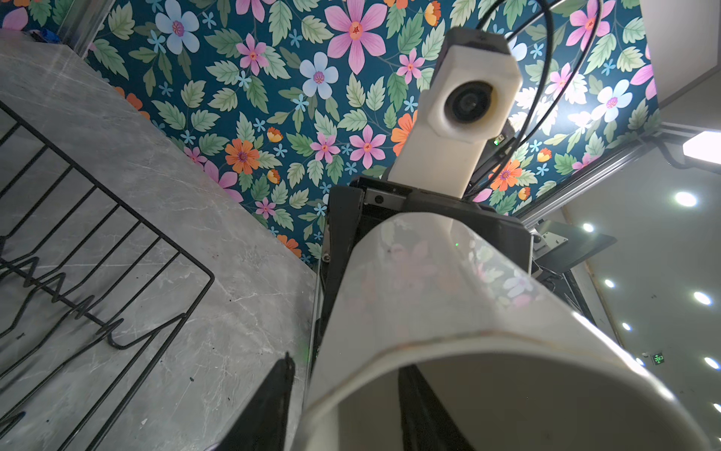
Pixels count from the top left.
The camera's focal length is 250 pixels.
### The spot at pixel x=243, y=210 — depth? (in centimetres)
I'd say 64.1 centimetres.

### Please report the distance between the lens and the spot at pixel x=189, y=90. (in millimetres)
I'd say 584 millimetres.

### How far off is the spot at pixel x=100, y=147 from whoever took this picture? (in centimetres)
Approximately 42.5 centimetres.

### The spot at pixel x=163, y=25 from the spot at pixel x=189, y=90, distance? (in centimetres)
Close to 11.5 centimetres.

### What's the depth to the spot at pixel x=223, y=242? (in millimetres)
That's 530 millimetres.

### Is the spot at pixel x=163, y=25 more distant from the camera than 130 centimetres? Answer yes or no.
no

